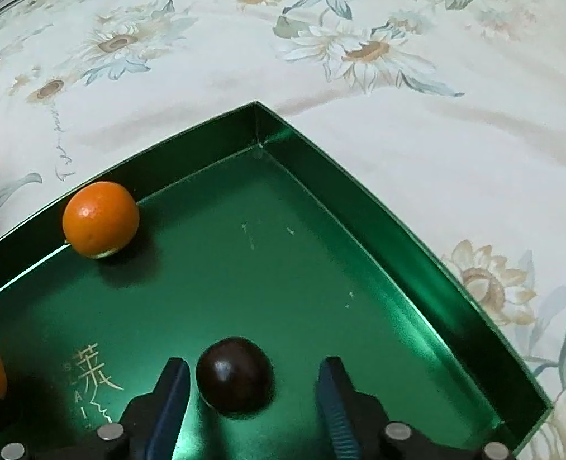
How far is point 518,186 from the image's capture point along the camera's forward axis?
0.18 meters

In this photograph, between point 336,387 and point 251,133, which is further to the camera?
point 251,133

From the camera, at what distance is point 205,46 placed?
0.30 metres

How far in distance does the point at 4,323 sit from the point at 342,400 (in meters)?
0.19

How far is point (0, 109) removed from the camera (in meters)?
0.30

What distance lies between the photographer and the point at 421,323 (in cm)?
14.4

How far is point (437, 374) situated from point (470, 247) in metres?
0.07

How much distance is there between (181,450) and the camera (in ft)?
0.37

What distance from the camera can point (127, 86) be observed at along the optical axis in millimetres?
267

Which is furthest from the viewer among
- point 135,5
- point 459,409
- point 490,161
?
point 135,5

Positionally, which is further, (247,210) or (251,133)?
(251,133)

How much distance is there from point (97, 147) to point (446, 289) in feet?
0.78

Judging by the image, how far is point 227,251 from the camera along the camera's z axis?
0.17m

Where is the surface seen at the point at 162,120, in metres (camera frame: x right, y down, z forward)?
(-0.084, -0.081, 0.228)

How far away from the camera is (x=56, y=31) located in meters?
0.45

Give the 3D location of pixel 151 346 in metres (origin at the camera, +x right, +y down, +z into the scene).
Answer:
(-0.060, 0.052, 0.142)

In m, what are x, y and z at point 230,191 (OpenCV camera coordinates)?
(-0.030, -0.023, 0.197)

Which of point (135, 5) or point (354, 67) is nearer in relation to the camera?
point (354, 67)

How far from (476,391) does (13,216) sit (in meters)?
0.30

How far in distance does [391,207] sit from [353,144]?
0.05 meters

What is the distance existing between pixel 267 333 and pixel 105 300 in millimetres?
86

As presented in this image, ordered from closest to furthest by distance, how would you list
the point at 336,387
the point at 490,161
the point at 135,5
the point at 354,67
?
1. the point at 336,387
2. the point at 490,161
3. the point at 354,67
4. the point at 135,5

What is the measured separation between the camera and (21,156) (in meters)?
0.23
